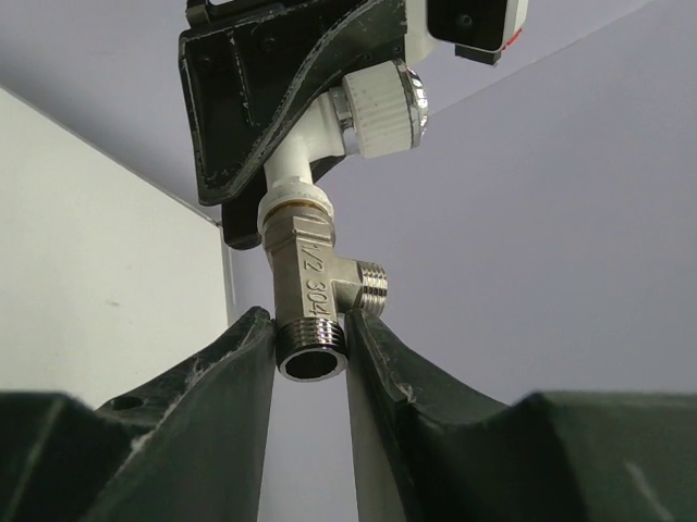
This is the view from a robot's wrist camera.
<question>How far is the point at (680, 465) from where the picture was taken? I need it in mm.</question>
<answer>Approximately 32 mm.</answer>
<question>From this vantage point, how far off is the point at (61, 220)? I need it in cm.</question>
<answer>That's 62.8 cm.</answer>
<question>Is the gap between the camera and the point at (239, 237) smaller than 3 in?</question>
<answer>no</answer>
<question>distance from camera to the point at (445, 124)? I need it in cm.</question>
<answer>About 90.0 cm.</answer>
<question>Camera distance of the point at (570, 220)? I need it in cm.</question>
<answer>Roughly 73.4 cm.</answer>
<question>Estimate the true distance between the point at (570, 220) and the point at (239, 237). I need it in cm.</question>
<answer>Approximately 66.3 cm.</answer>
